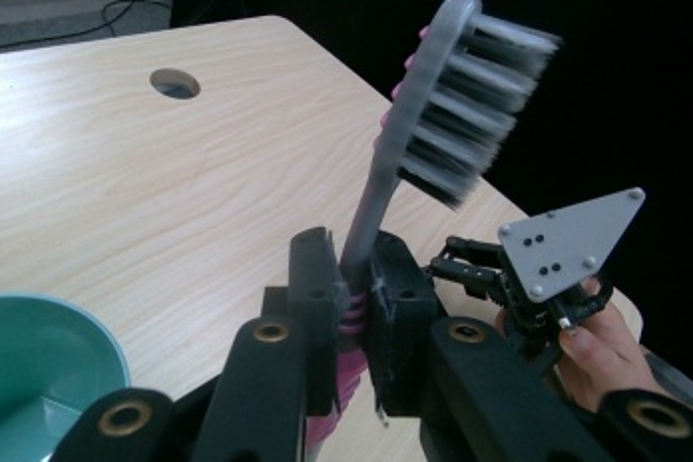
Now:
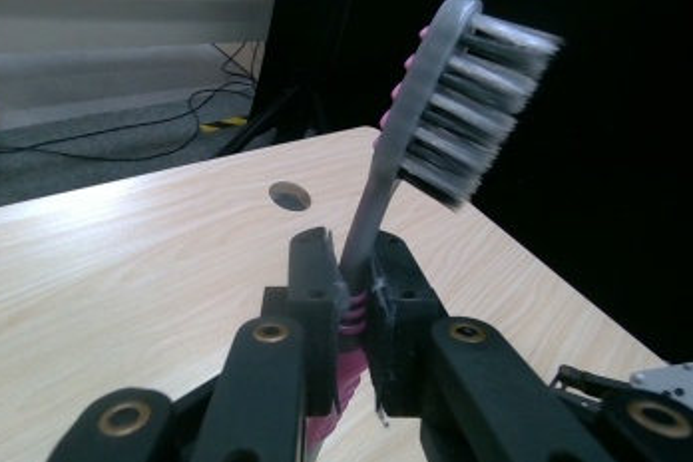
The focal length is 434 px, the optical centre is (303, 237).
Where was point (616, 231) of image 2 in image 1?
[534, 130]
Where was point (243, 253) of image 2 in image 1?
[114, 141]
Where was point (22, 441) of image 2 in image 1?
out of view
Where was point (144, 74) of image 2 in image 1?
out of view
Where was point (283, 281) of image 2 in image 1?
[160, 169]
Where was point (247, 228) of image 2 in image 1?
[121, 115]
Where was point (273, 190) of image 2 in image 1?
[155, 76]
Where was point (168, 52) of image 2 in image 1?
out of view
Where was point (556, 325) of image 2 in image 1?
[458, 210]
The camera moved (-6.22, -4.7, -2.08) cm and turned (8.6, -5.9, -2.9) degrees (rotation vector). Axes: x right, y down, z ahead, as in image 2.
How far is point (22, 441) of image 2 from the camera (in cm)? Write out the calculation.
Same point in image 1: out of view, so can't triangulate
Estimated depth ≈ 25.2 cm
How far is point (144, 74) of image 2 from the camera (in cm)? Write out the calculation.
Same point in image 1: out of view, so can't triangulate
Estimated depth ≈ 175.5 cm
